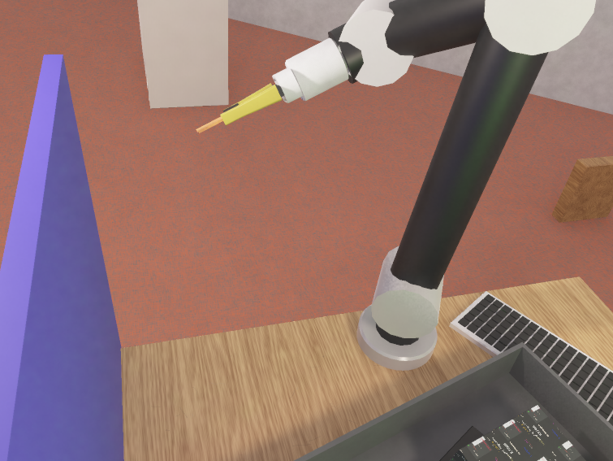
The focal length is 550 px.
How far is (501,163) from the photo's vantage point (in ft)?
9.02

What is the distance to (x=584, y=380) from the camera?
0.95 m

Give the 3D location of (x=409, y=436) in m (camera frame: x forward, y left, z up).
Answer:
(0.852, -0.161, -0.320)

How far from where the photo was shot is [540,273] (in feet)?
6.96

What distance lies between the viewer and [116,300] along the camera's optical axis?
1.83 metres

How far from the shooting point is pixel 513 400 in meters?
0.92

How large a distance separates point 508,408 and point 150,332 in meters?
1.17

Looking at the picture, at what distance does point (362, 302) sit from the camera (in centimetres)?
191.9

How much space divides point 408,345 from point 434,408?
0.385ft

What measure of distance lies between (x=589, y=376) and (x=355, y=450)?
45.7 centimetres

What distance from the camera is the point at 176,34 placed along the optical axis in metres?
2.67

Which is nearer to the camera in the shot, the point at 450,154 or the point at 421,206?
the point at 450,154

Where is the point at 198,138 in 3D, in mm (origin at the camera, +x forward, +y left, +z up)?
(2684, 530, 450)

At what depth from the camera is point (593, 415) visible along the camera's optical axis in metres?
0.83

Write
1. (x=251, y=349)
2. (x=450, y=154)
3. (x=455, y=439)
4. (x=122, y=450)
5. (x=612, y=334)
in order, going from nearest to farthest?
(x=450, y=154) < (x=122, y=450) < (x=455, y=439) < (x=251, y=349) < (x=612, y=334)

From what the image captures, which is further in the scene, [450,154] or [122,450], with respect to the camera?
[122,450]

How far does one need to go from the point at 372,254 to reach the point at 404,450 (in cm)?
131.4
